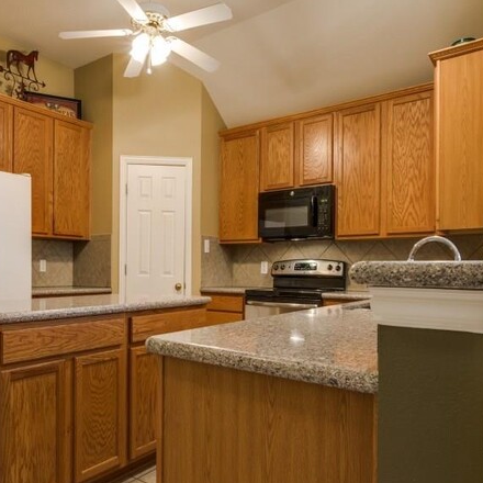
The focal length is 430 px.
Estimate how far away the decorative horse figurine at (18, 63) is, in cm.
387.8
